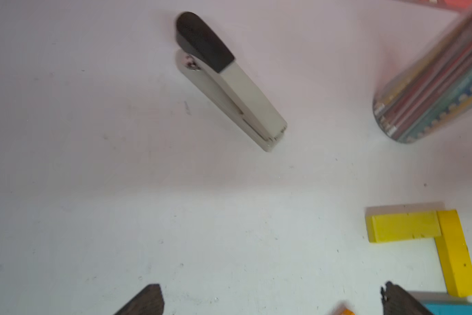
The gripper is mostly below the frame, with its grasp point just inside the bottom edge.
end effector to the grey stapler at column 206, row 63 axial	18.0 cm
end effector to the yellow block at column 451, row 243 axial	14.0 cm
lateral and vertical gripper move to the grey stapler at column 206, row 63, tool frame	left 6.3 cm, up 7.2 cm
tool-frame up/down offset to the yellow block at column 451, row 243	down 10.7 cm
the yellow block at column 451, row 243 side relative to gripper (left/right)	right
